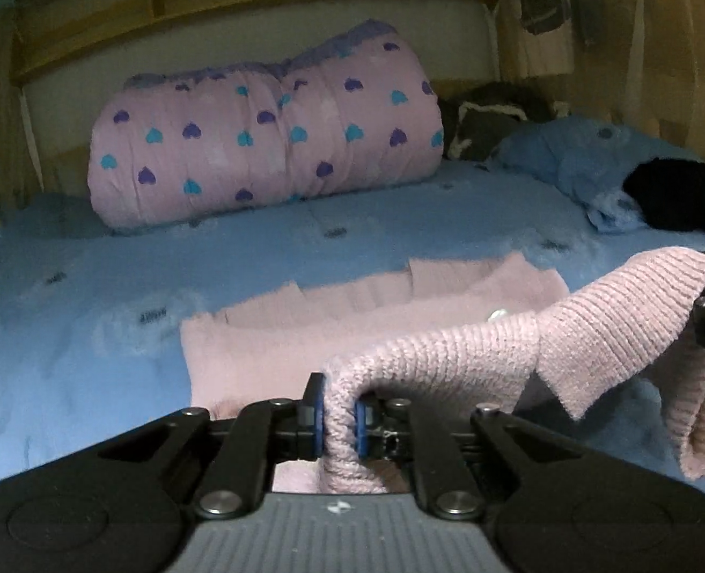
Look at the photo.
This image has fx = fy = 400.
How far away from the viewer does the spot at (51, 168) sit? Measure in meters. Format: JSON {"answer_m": 1.213}
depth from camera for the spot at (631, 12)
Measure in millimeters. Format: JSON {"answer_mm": 658}
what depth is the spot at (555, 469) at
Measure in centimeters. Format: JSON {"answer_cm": 6.4}
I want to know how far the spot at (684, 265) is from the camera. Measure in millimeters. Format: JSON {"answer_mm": 131}
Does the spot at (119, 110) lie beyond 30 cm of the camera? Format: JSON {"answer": true}
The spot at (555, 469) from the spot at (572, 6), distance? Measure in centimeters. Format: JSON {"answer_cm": 134.8}
